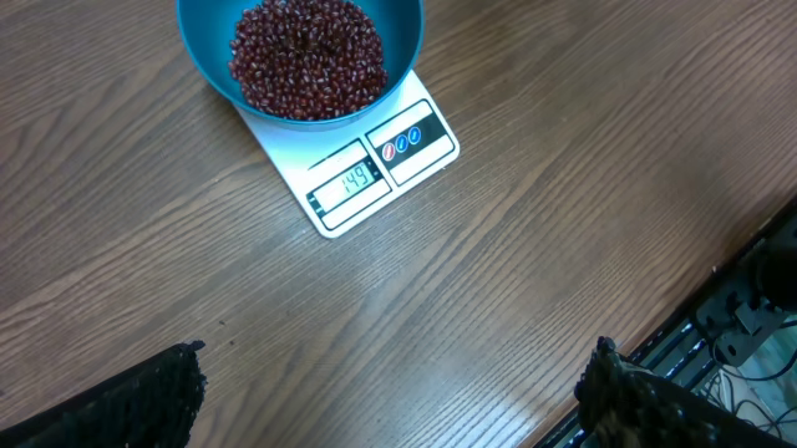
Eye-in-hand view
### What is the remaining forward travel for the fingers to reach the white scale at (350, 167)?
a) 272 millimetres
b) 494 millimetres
a

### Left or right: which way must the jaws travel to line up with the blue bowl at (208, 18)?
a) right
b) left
b

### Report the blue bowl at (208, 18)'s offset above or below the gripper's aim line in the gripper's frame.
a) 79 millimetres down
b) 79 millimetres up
b

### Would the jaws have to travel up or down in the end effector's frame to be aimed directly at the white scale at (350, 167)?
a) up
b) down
b

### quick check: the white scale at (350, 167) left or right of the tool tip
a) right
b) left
b

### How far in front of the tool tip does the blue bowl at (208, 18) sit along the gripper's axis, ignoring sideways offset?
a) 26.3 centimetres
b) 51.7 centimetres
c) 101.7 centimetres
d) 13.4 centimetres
a

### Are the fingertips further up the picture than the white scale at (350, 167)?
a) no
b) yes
a

